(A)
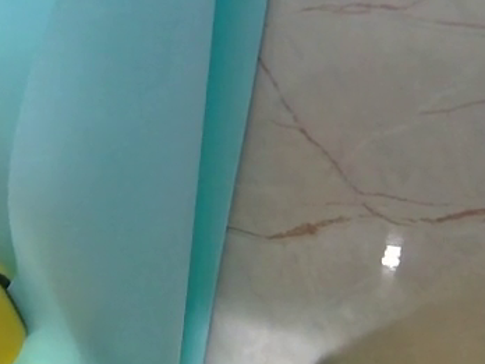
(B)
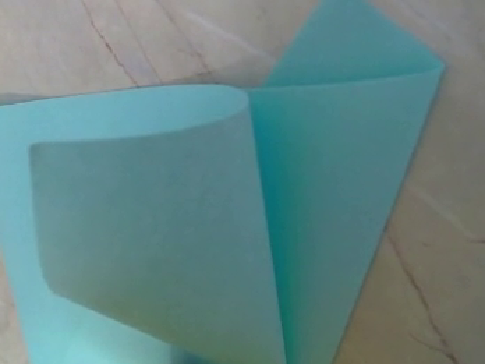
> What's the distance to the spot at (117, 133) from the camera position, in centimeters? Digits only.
7.8
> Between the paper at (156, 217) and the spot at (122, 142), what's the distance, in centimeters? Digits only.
1.2
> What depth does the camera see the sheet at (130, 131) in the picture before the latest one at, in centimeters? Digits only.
8.3
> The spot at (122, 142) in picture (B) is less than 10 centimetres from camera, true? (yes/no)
yes
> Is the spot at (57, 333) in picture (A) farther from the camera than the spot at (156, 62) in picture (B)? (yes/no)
yes
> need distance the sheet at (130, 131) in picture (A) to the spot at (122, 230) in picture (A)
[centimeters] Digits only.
1.9
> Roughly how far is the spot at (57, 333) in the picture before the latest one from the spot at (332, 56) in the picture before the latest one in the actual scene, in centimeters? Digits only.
7.7
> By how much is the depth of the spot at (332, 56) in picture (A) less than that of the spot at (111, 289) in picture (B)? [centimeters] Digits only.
2.0
